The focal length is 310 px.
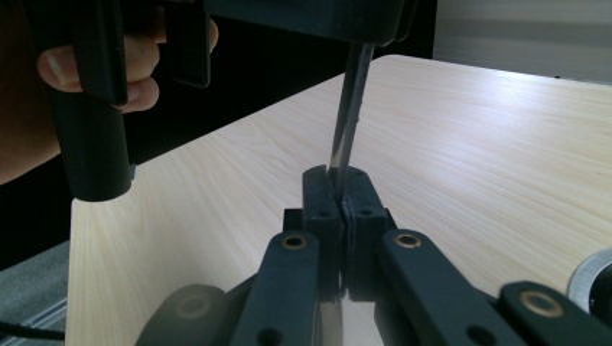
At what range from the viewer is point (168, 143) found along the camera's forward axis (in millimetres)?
914

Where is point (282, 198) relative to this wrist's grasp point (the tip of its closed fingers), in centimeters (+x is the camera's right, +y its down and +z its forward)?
(-3.3, 2.0, 21.6)

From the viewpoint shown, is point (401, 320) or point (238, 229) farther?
point (238, 229)

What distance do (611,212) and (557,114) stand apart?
159mm

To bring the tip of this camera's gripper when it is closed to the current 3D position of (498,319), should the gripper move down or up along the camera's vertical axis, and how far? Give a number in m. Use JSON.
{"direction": "down", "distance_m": 0.016}

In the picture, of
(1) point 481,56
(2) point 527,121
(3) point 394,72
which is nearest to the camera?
(2) point 527,121

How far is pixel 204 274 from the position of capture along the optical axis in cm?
26.6

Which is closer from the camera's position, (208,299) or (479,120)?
(208,299)

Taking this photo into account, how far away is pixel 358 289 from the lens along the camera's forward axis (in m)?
0.08

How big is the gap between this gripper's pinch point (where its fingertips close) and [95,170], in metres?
0.10

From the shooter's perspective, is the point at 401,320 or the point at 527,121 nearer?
the point at 401,320

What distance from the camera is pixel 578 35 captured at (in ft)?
3.76

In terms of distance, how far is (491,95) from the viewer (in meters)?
0.41

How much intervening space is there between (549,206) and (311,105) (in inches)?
13.55

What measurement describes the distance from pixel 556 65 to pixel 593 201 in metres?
1.33

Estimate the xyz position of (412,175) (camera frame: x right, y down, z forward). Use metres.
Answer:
(0.107, 0.003, 0.314)

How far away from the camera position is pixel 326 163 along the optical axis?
36.4cm

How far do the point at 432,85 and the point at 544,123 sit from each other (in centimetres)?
17.0

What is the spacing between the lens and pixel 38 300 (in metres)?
1.13

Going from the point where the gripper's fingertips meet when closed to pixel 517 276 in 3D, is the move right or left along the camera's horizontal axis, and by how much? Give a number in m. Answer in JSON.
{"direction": "right", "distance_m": 0.132}

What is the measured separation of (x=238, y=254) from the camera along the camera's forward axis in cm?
27.7

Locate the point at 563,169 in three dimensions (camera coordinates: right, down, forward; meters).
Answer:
(0.230, -0.003, 0.277)

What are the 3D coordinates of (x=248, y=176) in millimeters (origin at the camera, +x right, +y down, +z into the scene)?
(-68, 5, 376)

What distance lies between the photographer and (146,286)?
0.27 metres

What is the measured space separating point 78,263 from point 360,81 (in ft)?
1.17

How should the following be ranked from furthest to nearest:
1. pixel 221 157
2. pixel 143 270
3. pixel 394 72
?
1. pixel 394 72
2. pixel 221 157
3. pixel 143 270

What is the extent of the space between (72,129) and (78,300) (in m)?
0.22
